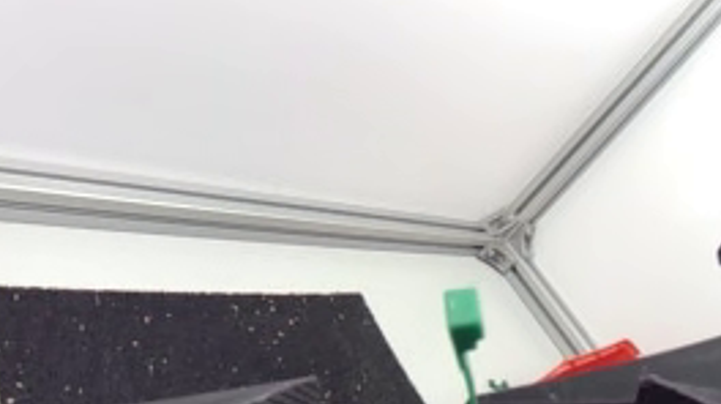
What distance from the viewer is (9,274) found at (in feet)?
1.47

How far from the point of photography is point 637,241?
84.0 centimetres

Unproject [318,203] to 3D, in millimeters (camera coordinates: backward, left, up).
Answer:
(-731, 50, -1)

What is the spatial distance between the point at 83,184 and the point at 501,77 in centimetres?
49.0

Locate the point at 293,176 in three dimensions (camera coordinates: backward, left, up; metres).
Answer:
(-0.699, 0.076, 0.029)

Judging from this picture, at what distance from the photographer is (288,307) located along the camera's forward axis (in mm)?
602

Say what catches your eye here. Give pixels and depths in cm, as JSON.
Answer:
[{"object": "frame rails", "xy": [654, 72], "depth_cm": 81.3}]

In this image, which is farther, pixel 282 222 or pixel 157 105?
pixel 282 222

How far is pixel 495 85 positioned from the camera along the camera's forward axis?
73.9cm

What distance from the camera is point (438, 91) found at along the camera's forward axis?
2.296ft

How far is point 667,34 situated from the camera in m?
0.80

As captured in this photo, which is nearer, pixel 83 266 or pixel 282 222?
pixel 83 266

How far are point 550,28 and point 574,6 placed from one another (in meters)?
0.04

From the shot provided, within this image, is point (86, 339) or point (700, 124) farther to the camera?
point (700, 124)

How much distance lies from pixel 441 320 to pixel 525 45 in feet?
1.17

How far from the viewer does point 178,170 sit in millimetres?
613

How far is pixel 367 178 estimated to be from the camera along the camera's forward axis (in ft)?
2.50

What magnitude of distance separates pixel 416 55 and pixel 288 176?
0.638 feet
